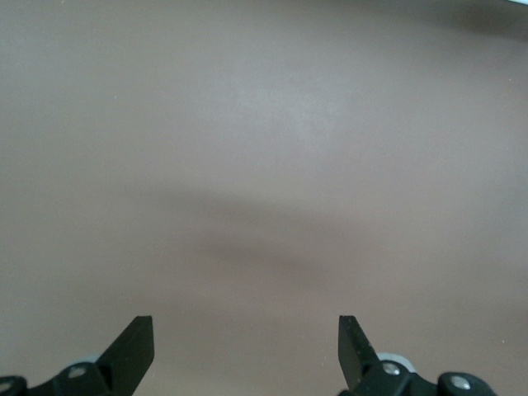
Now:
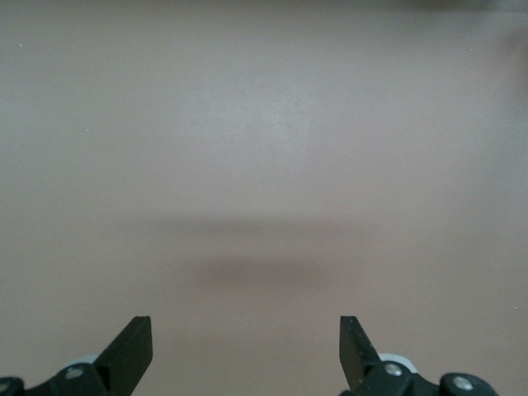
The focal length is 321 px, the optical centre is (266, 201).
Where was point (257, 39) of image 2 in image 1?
[297, 33]
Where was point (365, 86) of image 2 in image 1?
[395, 98]
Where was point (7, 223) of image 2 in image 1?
[24, 174]
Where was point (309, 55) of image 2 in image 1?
[346, 59]
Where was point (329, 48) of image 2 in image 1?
[367, 54]
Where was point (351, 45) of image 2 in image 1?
[389, 55]
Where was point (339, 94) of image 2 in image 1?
[368, 102]
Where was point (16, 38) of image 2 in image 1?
out of view
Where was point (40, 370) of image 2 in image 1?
[36, 318]
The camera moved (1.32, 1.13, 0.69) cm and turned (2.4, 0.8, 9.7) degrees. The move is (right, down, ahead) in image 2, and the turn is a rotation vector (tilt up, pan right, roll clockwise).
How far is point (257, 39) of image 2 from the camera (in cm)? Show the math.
Same point in image 1: (297, 33)
Lens distortion: small
Corrected for the turn = (297, 33) rotated by (-2.4, -0.8, -9.7) degrees = (265, 47)
Disparity in x = 265 − 257 = 8 px, too small to triangulate
Depth by eye ≈ 52.9 cm
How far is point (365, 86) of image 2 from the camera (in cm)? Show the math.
Same point in image 1: (395, 98)
Lens distortion: small
Corrected for the turn = (395, 98) rotated by (-2.4, -0.8, -9.7) degrees = (370, 94)
Disparity in y = 94 − 86 = 8 px, too small to triangulate
Depth by eye ≈ 54.2 cm
